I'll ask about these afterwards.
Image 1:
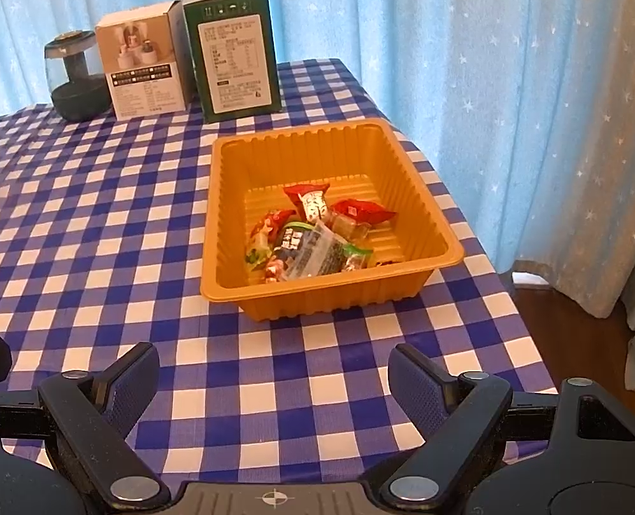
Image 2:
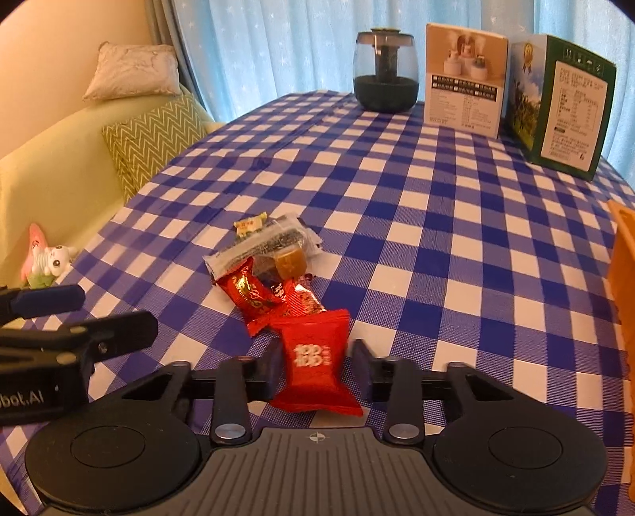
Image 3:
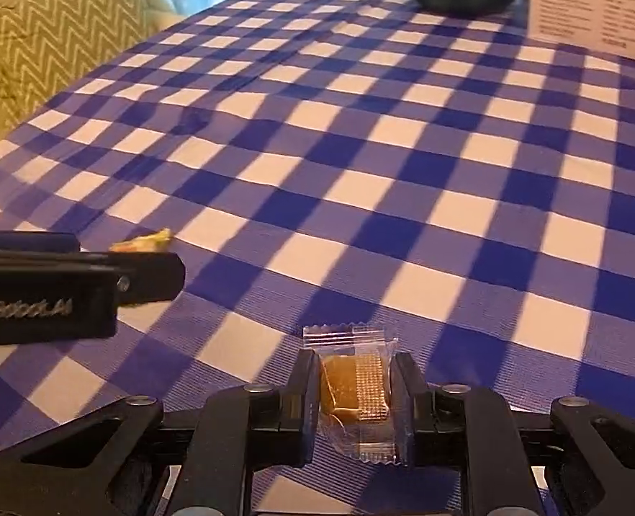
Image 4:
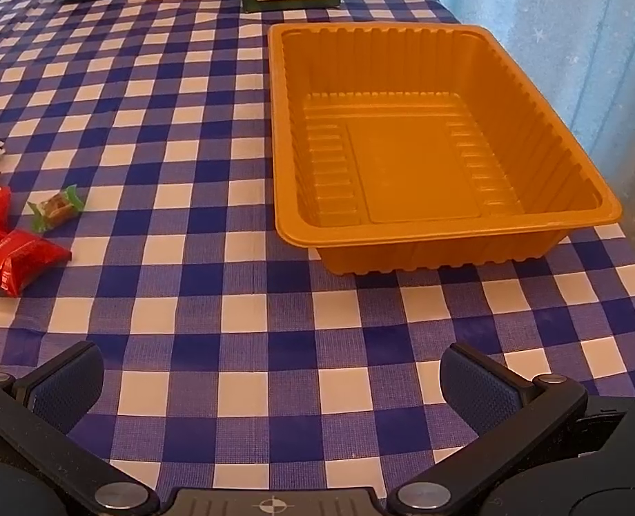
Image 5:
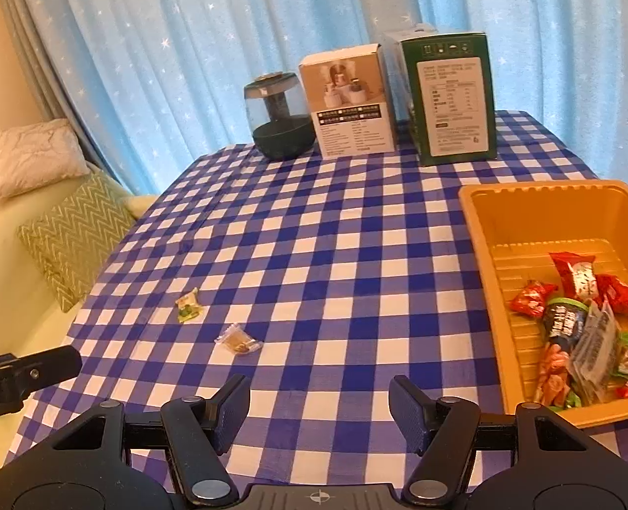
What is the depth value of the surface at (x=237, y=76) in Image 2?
101.3 cm
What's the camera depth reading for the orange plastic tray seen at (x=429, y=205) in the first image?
43.7 cm
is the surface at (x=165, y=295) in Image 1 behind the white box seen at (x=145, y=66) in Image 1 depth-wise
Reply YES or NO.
NO
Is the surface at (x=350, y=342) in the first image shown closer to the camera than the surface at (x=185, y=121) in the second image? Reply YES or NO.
YES
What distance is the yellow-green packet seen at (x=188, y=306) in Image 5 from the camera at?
41.9 cm
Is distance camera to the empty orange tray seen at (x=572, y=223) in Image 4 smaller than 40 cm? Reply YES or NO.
YES
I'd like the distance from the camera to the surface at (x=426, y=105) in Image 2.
42.0 cm
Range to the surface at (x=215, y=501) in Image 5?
5.0 cm
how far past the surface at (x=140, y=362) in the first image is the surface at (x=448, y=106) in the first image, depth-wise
92.8 cm
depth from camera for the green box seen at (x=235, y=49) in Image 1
67.0 cm
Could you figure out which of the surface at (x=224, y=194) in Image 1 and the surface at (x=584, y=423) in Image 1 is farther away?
the surface at (x=224, y=194) in Image 1
